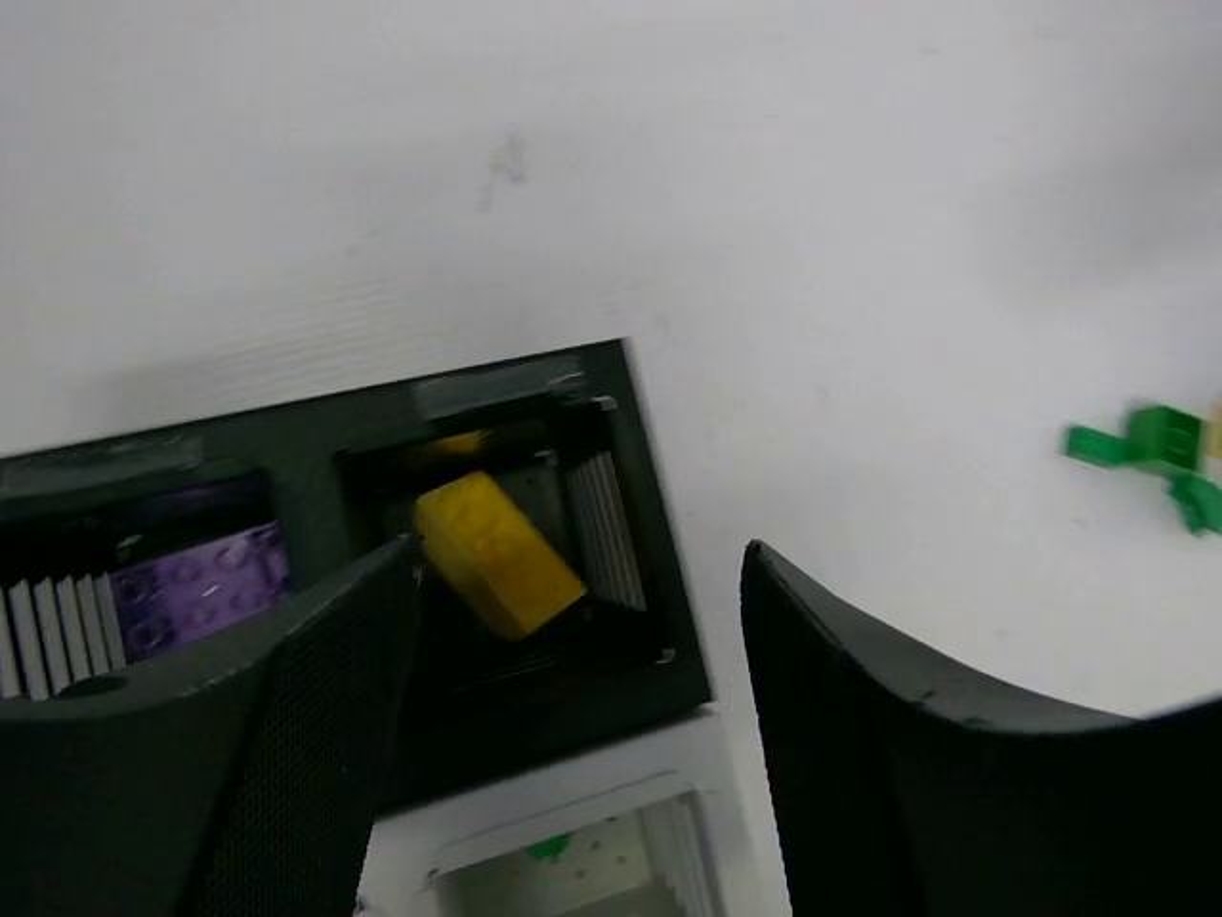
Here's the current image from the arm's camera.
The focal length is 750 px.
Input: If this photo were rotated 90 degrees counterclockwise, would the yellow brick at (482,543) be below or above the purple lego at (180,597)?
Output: above
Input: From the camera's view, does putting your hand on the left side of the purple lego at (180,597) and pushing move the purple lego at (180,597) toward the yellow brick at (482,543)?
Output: yes
